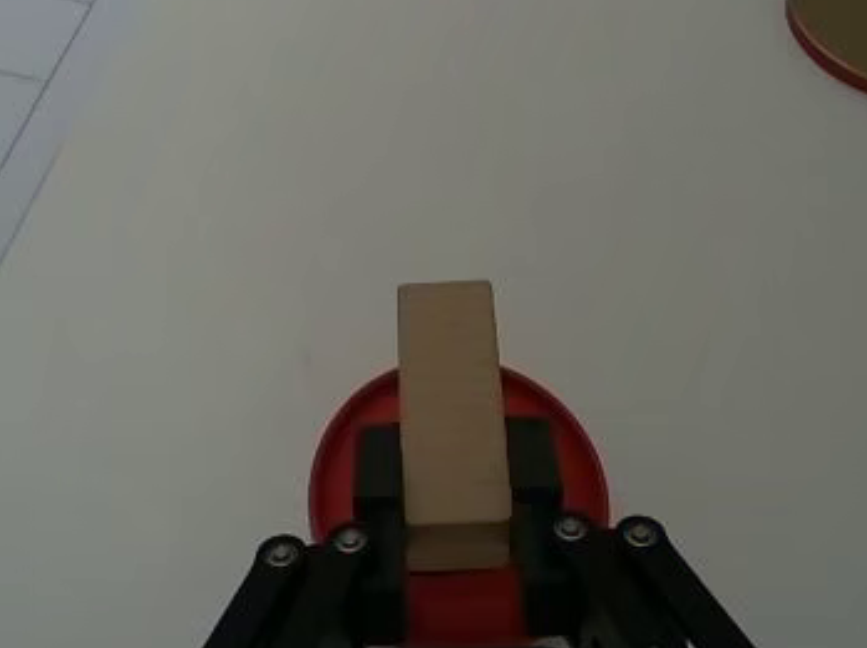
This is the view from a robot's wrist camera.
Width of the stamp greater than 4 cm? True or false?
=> False.
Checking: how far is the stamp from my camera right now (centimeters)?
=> 16.8 cm.
